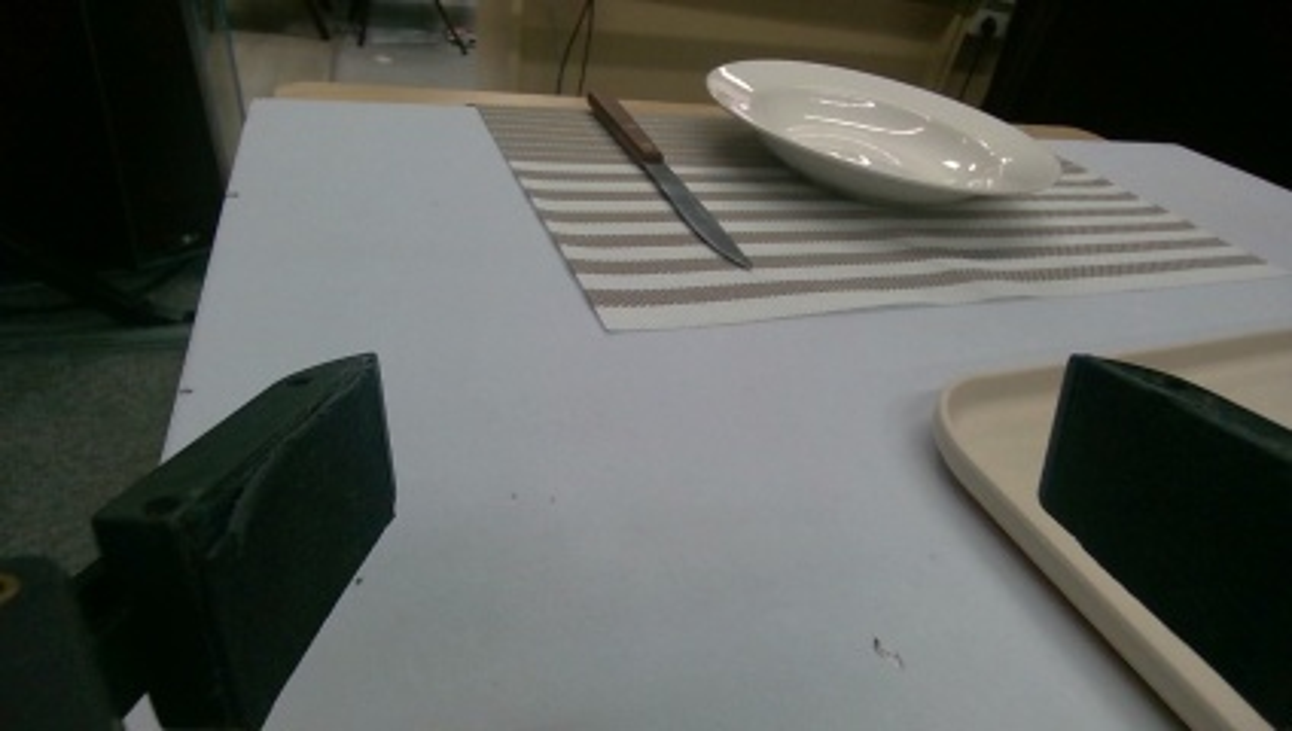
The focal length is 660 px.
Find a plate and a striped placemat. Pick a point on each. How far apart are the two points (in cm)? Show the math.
Plate: pixel (885, 141), depth ≈ 44.3 cm
Striped placemat: pixel (1080, 239), depth ≈ 39.4 cm
Gap in the image plane ≈ 12.5 cm
Depth gap = 44.3 - 39.4 = 4.9 cm
Distance = √(gap in the image plane² + depth gap²) = √(12.5² + 4.9²) = 13.4 cm
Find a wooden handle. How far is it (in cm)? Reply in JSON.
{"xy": [610, 114], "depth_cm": 39.9}
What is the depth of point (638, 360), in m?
0.224
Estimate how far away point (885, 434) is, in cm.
21.4
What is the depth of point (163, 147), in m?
1.162
